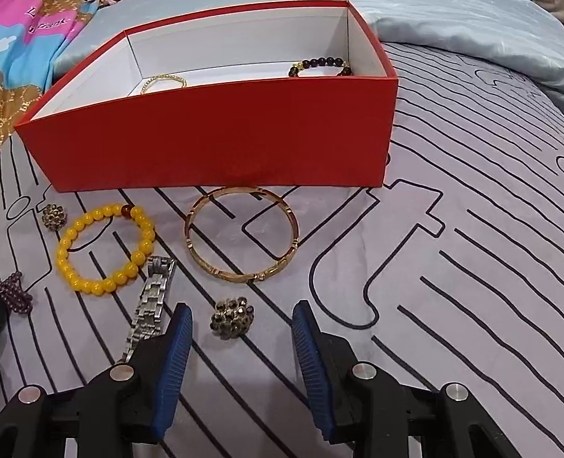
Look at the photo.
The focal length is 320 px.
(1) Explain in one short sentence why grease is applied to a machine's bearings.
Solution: Grease reduces friction and wear between the moving parts.
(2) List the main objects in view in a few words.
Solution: Red box, bracelets, silver watch band, beaded clusters, gripper
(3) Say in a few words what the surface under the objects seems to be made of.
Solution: Patterned grey fabric
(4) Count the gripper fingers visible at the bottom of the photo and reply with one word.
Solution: Two
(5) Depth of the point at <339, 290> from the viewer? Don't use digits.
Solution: five inches
